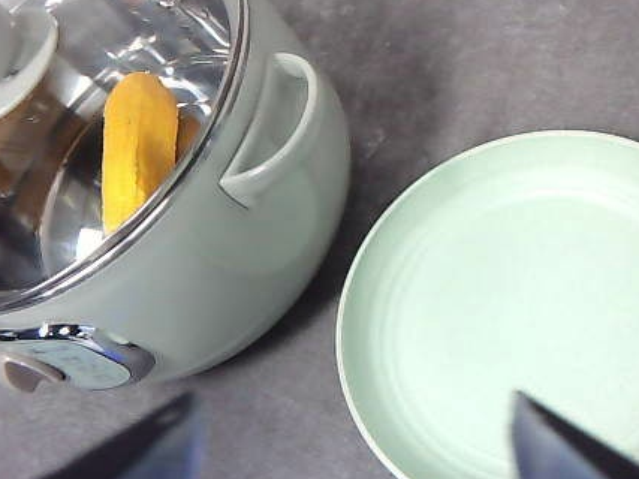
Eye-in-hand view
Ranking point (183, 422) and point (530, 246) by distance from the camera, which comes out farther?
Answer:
Point (530, 246) is further away.
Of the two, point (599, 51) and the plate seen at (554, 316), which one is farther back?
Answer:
The farther one is point (599, 51).
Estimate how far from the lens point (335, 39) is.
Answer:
I'd say 50.1 cm.
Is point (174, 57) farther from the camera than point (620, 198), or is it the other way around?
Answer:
Point (174, 57) is further away.
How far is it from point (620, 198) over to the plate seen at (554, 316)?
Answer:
I get 6.9 cm.
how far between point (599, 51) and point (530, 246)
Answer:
12.9 cm
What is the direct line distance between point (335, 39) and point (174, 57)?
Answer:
I'd say 12.1 cm.
